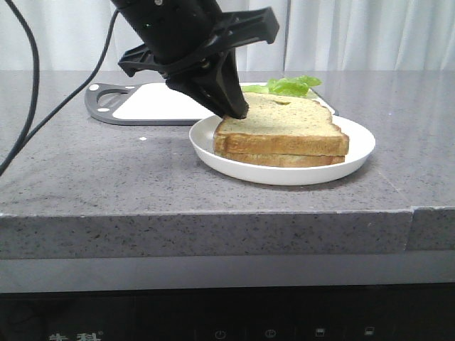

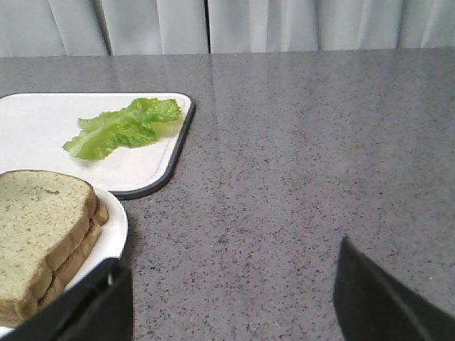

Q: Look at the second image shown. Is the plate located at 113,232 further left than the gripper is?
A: Yep.
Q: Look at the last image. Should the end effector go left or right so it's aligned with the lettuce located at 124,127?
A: Left.
